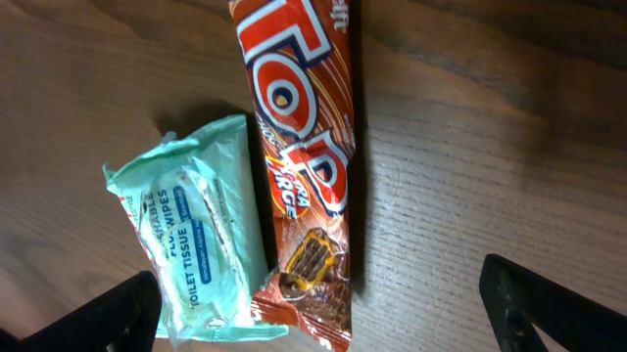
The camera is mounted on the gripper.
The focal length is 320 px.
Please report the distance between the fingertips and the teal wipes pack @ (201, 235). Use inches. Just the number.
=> 2.9
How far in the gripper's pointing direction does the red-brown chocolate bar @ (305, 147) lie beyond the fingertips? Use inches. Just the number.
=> 1.7
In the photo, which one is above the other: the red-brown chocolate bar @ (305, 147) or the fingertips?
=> the red-brown chocolate bar @ (305, 147)
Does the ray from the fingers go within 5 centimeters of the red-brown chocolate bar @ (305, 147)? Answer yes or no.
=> yes
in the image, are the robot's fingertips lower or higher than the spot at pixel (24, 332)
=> higher
